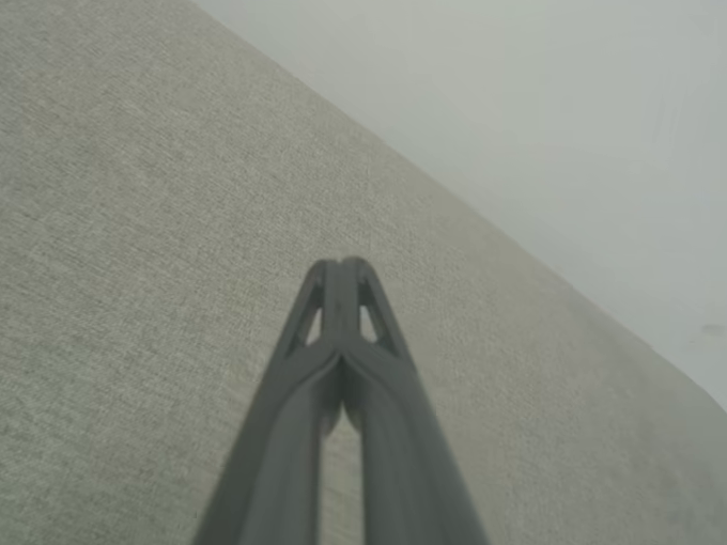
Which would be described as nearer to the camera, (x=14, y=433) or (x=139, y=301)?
(x=14, y=433)

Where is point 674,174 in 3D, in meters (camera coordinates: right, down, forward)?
(0.400, -0.127, 0.665)

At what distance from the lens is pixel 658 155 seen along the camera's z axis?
65.1cm

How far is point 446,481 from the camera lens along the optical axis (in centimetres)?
6.4

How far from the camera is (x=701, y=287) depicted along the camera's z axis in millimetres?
782

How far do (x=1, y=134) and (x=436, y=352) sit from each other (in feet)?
0.749

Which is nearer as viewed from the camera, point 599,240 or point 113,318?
point 113,318

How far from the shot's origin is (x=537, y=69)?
1.932ft

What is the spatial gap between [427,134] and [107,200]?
49.2 cm

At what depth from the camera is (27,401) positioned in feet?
0.520

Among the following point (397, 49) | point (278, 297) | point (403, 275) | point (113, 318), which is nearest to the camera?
point (113, 318)

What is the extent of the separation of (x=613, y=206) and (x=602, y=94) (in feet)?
0.543

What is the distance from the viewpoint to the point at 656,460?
1.296 feet

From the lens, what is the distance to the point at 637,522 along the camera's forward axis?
33.0 cm

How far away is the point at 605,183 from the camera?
679 millimetres

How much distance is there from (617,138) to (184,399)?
623 millimetres

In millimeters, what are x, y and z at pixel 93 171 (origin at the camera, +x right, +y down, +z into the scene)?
(-115, -43, 220)

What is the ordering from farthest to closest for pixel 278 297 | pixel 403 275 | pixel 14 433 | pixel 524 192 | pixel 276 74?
pixel 524 192, pixel 276 74, pixel 403 275, pixel 278 297, pixel 14 433

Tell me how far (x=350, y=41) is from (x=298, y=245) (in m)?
0.394

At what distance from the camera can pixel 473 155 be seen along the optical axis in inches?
26.15

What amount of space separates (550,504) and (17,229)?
27.9 centimetres

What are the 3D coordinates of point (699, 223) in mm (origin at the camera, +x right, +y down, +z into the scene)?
(461, -67, 710)

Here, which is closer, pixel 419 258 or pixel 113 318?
pixel 113 318
